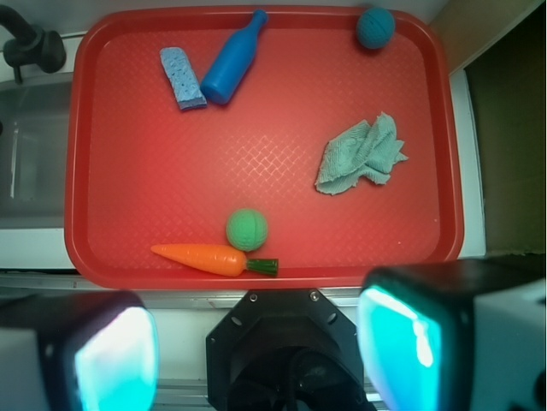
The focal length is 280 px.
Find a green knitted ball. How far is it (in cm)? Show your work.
Location: (247, 229)
Edges: (247, 209), (247, 252)
Size in pixels = 252 − 209 = 43 px
Physical size ≈ 4.1 cm
Depth = focal length × physical size / size in pixels = 280 × 4.1 / 43 = 26.7 cm
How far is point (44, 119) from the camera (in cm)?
30.6
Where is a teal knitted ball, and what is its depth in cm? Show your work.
Location: (375, 26)
Edges: (356, 28), (395, 28)
Size in pixels = 395 − 356 = 39 px
Physical size ≈ 4.1 cm
Depth = focal length × physical size / size in pixels = 280 × 4.1 / 39 = 29.4 cm
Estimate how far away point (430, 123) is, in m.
0.30
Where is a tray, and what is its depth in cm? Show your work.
Location: (154, 189)
Edges: (68, 148), (456, 148)
Size in pixels = 456 − 68 = 388 px
Physical size ≈ 40.9 cm
Depth = focal length × physical size / size in pixels = 280 × 40.9 / 388 = 29.5 cm
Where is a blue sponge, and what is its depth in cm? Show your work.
Location: (181, 76)
Edges: (169, 47), (194, 108)
Size in pixels = √((194 − 169)² + (108 − 47)²) = 66 px
Physical size ≈ 7.2 cm
Depth = focal length × physical size / size in pixels = 280 × 7.2 / 66 = 30.5 cm
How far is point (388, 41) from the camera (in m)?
0.30
